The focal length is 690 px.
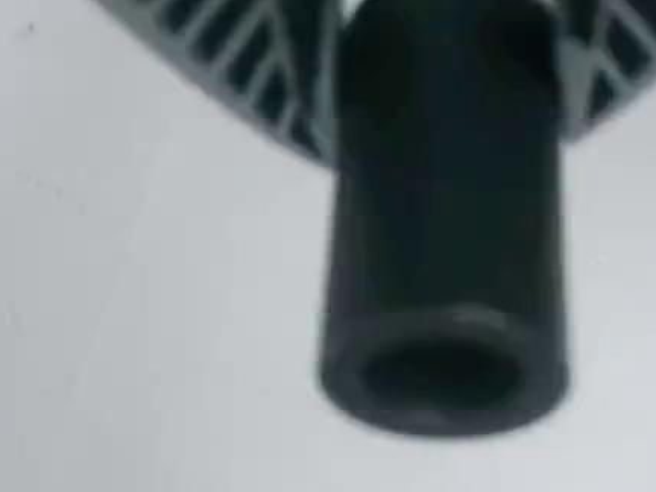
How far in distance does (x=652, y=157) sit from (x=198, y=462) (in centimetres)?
24.5

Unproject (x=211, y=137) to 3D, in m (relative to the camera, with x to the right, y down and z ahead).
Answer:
(-0.050, -0.047, 0.303)

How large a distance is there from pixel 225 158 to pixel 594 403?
7.75 inches

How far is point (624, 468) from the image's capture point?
11.92 inches

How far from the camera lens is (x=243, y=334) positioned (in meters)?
0.30

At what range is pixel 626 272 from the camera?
1.013ft

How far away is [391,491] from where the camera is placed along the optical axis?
29.7 cm

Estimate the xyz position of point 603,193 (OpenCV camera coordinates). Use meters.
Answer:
(0.126, -0.024, 0.310)

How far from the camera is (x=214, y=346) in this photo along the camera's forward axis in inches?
11.72

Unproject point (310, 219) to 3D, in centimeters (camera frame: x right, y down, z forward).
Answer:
(-0.8, -1.2, 30.4)

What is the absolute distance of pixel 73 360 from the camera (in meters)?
0.29

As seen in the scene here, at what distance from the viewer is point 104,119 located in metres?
0.30

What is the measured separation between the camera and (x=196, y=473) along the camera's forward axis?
29.4 centimetres

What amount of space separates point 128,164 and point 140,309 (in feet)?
0.20

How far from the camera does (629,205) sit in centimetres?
31.1

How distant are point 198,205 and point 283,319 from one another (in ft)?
0.20

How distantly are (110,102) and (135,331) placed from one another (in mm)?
98

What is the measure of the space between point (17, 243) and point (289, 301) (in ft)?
0.38
